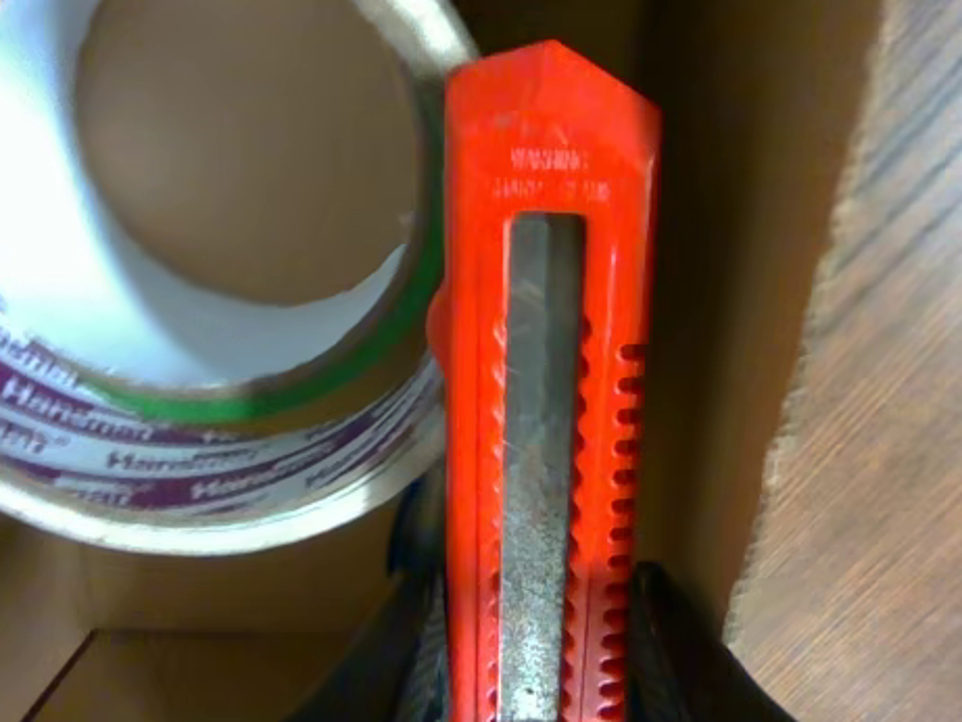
1. Along the approach vector, what's the offset from the TCP to the box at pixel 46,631?
I'd say 65mm.
2. You're trying to reach the box. Move left or right?
Easy: left.
3. How much do I need to move up or down, in my own frame, to center the gripper on the box?
Shift 82mm down to line up.
4. If you want to line up with the pale tape roll at pixel 134,485, is it a left or a right move?
For the pale tape roll at pixel 134,485, it's left.
